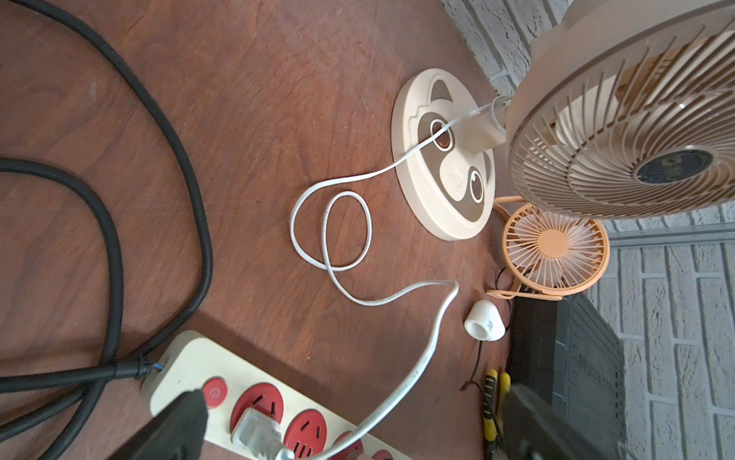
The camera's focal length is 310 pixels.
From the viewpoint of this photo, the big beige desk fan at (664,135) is 23.6 cm away.
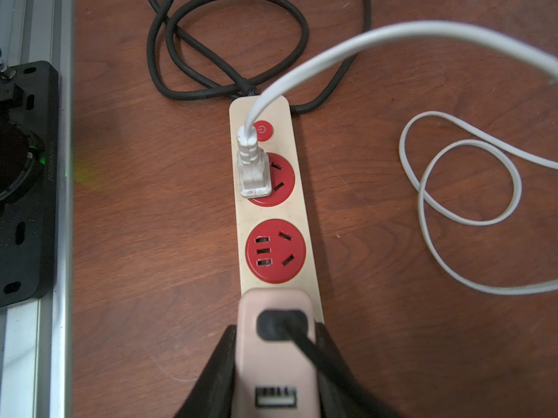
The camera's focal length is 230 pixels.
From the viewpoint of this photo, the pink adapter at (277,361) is 7.2 cm away.
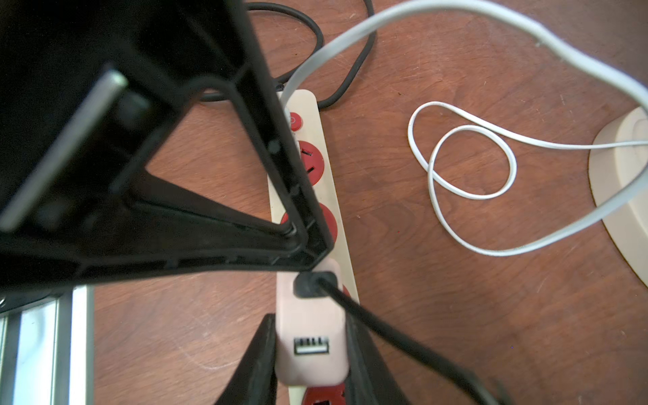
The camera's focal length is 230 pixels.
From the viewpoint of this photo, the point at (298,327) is 7.9 cm away.
